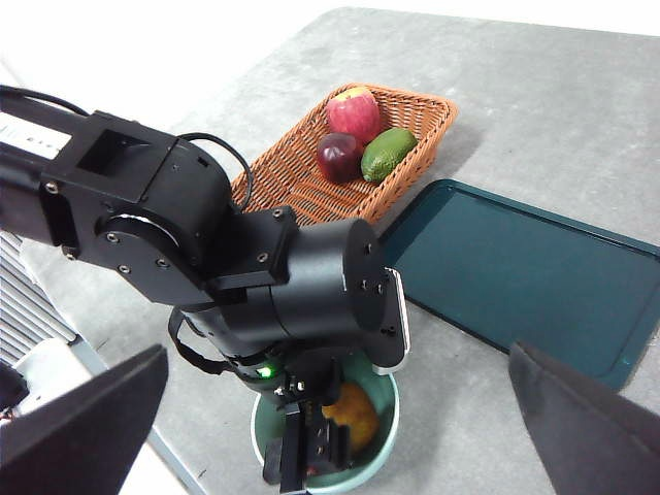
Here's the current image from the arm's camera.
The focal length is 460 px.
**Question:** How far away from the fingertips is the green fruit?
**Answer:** Around 44.6 centimetres to the green fruit.

